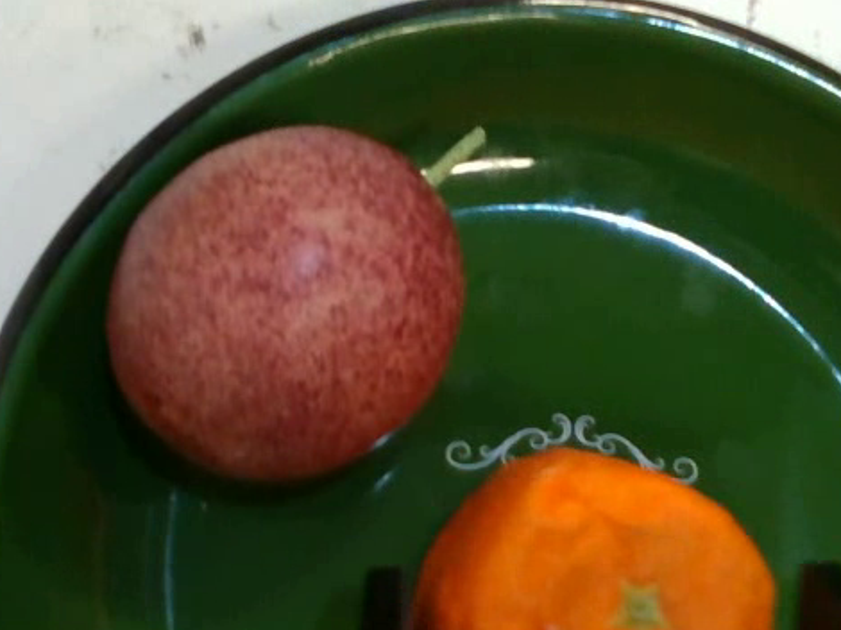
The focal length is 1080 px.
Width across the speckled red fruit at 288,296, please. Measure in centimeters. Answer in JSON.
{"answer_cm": 6.6}
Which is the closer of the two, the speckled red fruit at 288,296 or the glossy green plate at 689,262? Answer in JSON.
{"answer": "speckled red fruit"}
